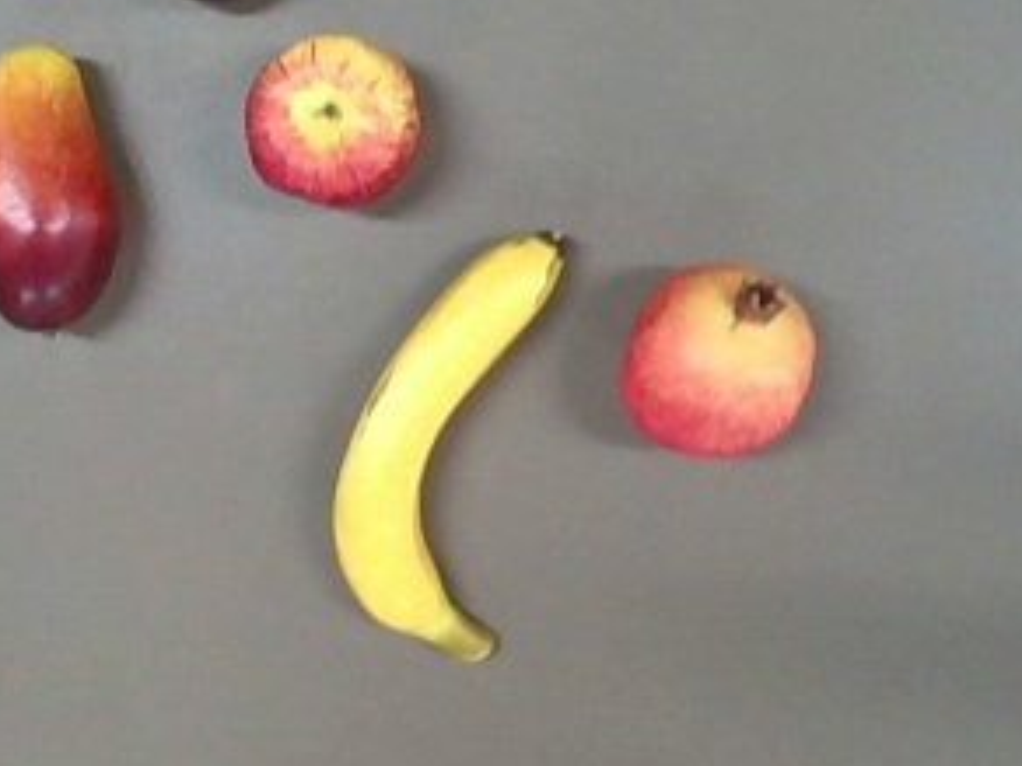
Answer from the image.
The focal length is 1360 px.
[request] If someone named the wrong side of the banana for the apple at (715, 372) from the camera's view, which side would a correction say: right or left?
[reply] right
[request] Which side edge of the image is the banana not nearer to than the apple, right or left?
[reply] right
